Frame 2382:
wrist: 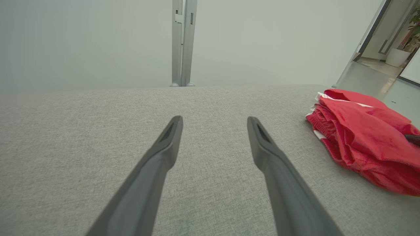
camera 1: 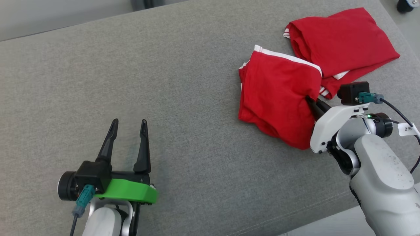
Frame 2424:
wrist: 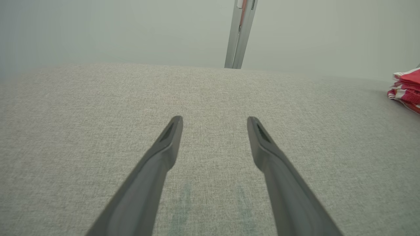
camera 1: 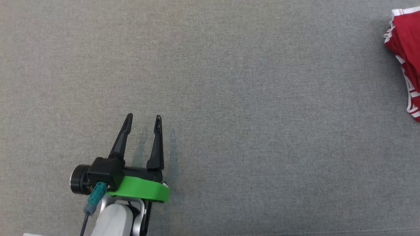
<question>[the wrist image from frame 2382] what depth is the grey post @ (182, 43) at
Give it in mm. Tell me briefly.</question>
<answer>About 588mm.</answer>
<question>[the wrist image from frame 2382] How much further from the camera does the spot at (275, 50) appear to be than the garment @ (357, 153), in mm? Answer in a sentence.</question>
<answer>The gap is 526mm.</answer>
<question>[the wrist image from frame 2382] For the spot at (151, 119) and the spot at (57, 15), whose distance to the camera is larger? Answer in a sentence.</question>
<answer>The spot at (57, 15) sits farther back.</answer>
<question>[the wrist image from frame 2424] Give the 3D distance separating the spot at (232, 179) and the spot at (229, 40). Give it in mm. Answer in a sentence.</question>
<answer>It comes to 581mm.</answer>
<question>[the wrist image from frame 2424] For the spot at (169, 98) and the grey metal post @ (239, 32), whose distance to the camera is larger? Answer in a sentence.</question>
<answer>The grey metal post @ (239, 32) sits farther back.</answer>
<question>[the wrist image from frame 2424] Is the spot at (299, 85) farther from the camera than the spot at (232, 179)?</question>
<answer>yes</answer>
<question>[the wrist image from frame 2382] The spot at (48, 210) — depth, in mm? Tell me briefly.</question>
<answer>Looks like 126mm.</answer>
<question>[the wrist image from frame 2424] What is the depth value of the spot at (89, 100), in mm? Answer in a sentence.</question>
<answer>It's 222mm away.</answer>
